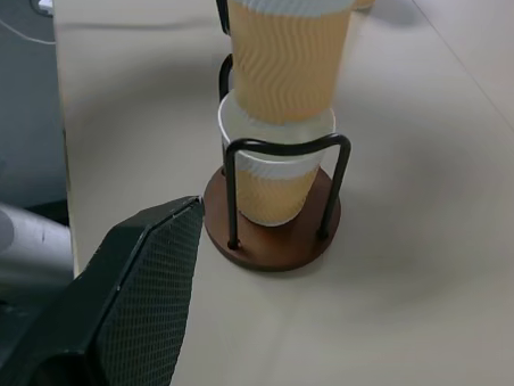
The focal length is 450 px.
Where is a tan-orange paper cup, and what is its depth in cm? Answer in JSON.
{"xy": [289, 15], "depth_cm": 19.2}
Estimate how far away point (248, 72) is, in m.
0.222
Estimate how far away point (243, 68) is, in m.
0.223
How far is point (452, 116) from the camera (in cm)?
42.3
